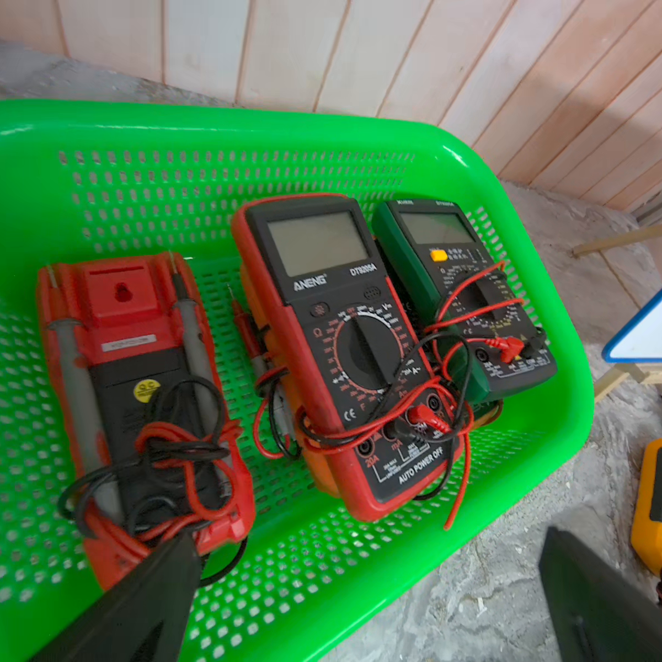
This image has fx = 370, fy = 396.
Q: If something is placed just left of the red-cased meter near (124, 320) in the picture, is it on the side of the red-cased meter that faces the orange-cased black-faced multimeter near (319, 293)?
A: no
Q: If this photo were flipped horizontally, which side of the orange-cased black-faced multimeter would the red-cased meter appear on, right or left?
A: right
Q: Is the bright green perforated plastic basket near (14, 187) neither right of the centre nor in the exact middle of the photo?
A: yes
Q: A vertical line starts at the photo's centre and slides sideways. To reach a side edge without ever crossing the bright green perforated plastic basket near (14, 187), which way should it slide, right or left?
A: right
